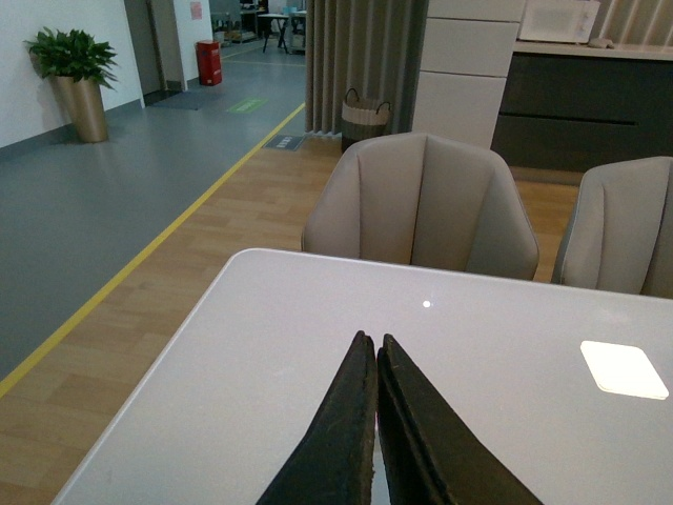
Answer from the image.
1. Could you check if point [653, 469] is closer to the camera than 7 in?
no
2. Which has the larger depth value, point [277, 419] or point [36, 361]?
point [36, 361]
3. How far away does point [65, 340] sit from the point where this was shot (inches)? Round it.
63 in
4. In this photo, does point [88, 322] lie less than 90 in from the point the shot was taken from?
yes
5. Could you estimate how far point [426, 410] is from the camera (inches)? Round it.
3 in
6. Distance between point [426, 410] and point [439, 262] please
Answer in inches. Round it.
34 in
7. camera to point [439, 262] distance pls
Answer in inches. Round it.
36 in
